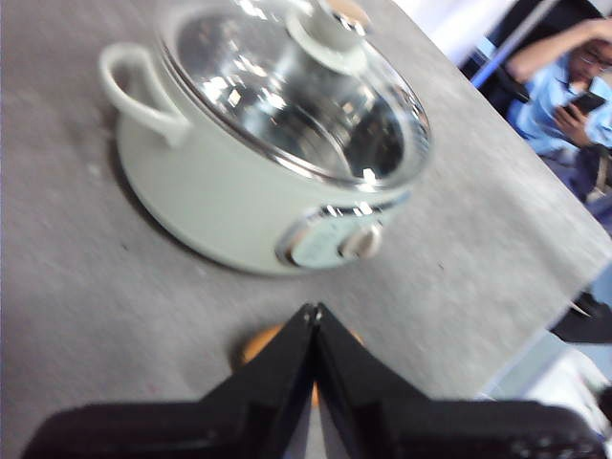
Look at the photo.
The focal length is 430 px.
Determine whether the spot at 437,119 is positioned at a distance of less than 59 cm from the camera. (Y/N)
N
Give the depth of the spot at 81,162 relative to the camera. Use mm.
357 mm
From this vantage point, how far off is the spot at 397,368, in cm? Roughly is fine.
39 cm
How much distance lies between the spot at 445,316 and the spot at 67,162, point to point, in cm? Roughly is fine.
39 cm
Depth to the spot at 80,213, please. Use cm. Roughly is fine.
33 cm
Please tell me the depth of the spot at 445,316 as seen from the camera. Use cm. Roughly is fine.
47 cm
